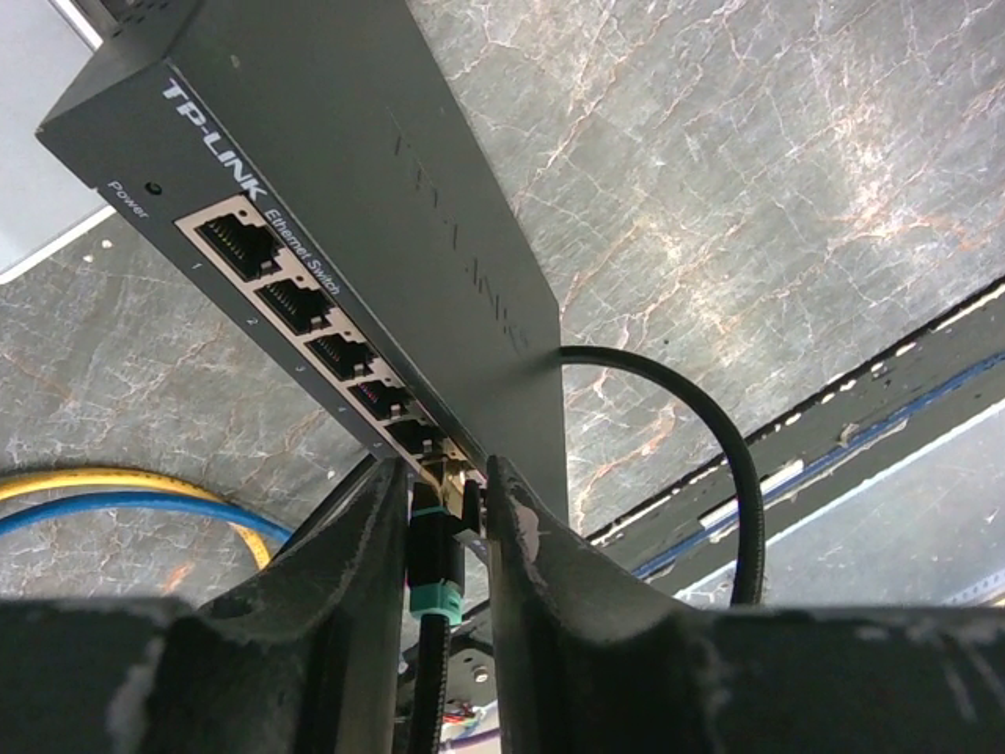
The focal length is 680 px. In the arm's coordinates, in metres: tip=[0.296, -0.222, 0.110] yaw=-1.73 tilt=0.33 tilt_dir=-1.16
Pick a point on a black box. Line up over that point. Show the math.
Black box: pixel (255, 121)
Spot straight below the gripper: (445, 464)
Error right in the image: about -0.026 m
Error up in the image: about 0.077 m
Image right, in the arm's axes = (cos(yaw), sin(yaw)) = (cos(-1.73), sin(-1.73)) = (-0.159, -0.987)
Image up, in the arm's axes = (-sin(yaw), cos(yaw)) = (0.987, -0.159)
Move = error right * image right + error up * image up = -0.026 * (-0.159, -0.987) + 0.077 * (0.987, -0.159) = (0.080, 0.013) m
New position = tip + move = (0.296, -0.222) + (0.080, 0.013) = (0.376, -0.209) m
Distance to move = sqrt(0.080^2 + 0.013^2) = 0.081 m
Lined up before moving (within 0.02 m)? 0.081 >= 0.02, so no
